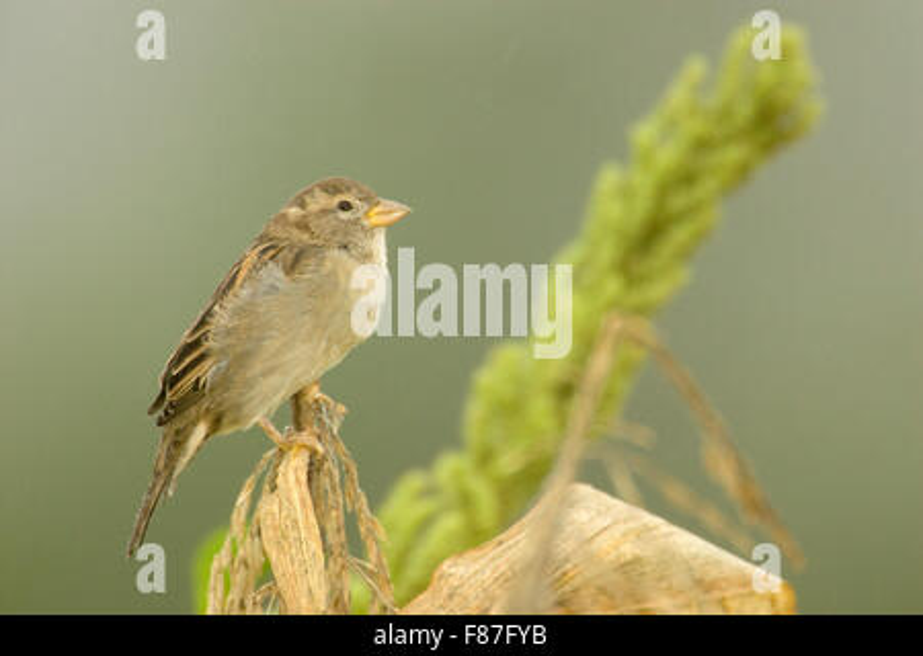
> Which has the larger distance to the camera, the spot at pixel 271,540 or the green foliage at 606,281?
The green foliage at 606,281, by depth.
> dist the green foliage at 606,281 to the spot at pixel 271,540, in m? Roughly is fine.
Best guess: 0.16 meters.
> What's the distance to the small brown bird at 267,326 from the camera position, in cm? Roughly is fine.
60 centimeters, roughly.
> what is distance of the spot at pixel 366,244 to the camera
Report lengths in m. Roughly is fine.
Depth: 0.62 meters.
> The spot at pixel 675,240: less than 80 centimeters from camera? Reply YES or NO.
YES
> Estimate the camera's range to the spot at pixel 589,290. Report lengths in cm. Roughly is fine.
It's roughly 58 centimeters from the lens.
